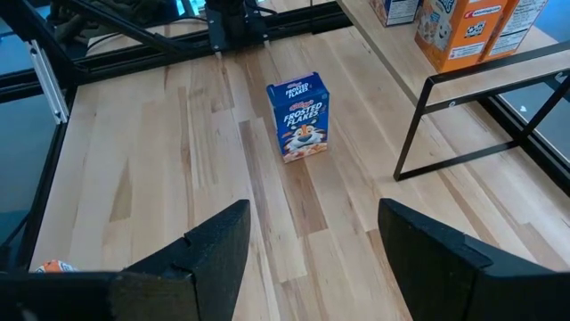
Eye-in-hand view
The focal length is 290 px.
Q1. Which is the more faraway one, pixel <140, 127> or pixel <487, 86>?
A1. pixel <140, 127>

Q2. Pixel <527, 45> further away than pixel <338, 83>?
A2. nope

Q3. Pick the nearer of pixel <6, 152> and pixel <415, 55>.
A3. pixel <415, 55>

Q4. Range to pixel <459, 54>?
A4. 0.305 m

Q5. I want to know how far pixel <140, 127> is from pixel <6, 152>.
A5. 0.242 m

